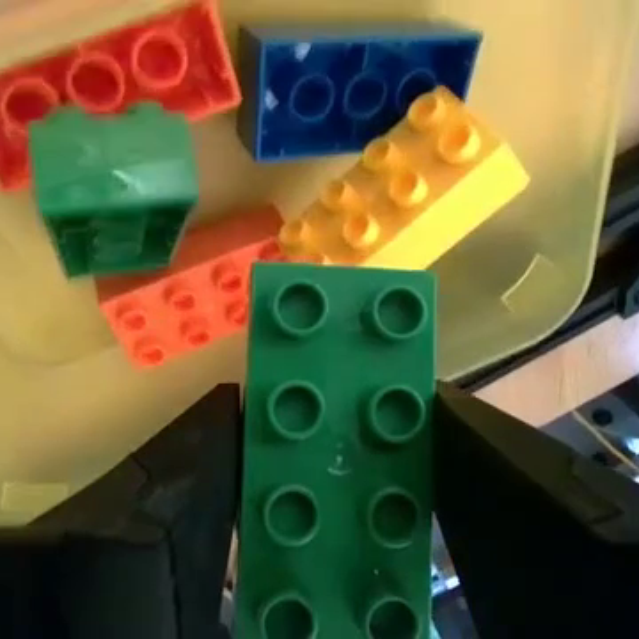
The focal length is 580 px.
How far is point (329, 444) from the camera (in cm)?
9.5
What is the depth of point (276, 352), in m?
0.097
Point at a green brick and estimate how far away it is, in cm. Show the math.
Pixel: (334, 526)
Opposite edges: (244, 450), (430, 455)
Apparent size = √((430 − 244)² + (455 − 450)²) = 186 px
Physical size ≈ 3.1 cm
Distance from the camera = focal length × physical size / apparent size = 580 × 3.1 / 186 = 9.7 cm
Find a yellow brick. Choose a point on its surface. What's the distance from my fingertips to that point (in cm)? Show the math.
Where the fingertips would meet: at (324, 418), depth ≈ 10.9 cm
Yellow brick: at (437, 174), depth ≈ 15.0 cm
Forward = object depth − fingertip depth = 15.0 − 10.9 = 4.1 cm
Right of the fingertips ≈ 3.4 cm
Down from the fingertips ≈ -5.6 cm
Total distance = √(forward² + right² + down²) = √(4.1² + 3.4² + (-5.6)²) = 7.7 cm
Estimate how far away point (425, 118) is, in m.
0.153
